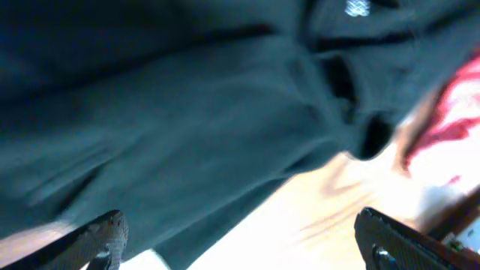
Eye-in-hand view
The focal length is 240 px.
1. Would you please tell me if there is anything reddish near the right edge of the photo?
Yes, there is.
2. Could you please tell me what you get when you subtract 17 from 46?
29
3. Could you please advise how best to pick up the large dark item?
Pinch a raised fold gently and lift it slowly.
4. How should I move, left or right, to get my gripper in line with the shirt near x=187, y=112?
left
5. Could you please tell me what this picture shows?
A blurry close-up shows crumpled dark blue-green fabric on a light tan surface, with a red, pink and white item at the right and dark gripper tips at the bottom corners.
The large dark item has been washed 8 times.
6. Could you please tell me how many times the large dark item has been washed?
8 times
